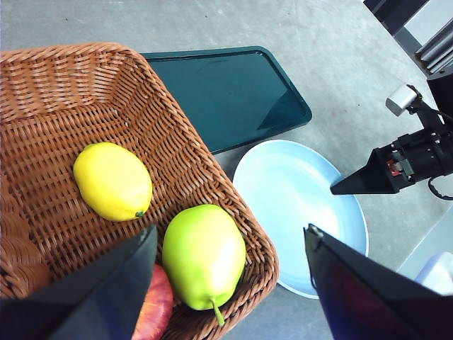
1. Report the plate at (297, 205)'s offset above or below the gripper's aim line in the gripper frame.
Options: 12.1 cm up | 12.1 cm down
12.1 cm down
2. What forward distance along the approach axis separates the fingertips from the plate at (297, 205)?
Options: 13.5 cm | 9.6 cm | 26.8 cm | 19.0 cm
26.8 cm
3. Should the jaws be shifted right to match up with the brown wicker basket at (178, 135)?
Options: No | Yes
No
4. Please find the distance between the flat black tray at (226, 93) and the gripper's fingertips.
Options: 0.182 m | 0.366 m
0.366 m
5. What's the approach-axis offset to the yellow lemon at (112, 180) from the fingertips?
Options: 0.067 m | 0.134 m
0.134 m
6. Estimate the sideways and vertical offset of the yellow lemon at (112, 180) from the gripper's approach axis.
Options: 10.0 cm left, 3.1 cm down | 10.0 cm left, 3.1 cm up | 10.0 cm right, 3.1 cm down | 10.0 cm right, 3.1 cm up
10.0 cm left, 3.1 cm down
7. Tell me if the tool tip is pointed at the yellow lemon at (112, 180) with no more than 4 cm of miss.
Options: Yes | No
No
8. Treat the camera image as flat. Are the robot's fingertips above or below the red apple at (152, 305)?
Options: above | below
above
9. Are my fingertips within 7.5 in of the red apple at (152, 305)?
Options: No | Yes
Yes
